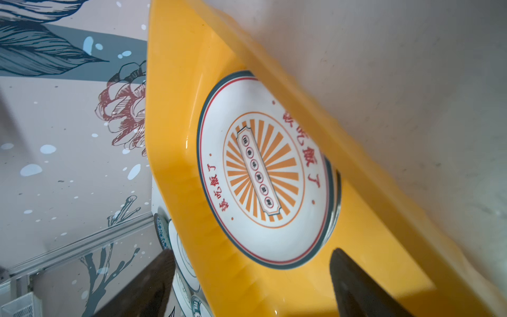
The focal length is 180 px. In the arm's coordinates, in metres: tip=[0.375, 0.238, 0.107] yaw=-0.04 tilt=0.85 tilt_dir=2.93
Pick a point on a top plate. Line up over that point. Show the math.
Top plate: at (270, 178)
Where the gripper would land: (318, 206)
Gap right in the image ≈ -0.053 m
Gap up in the image ≈ 0.003 m
Image right, in the arm's axes = (cos(yaw), sin(yaw)) = (cos(-0.04), sin(-0.04)) = (0.999, -0.040)
Image up, in the arm's axes = (-sin(yaw), cos(yaw)) = (0.040, 0.999)
Move = gap right × image right + gap up × image up = -0.053 × (0.999, -0.040) + 0.003 × (0.040, 0.999) = (-0.053, 0.005) m
Goal = tip + move = (0.375, 0.238) + (-0.053, 0.005) = (0.322, 0.243) m
Distance to move = √((-0.053)² + 0.005²) = 0.053 m
Lined up already (within 0.02 m)? 0.053 ≥ 0.02, so no
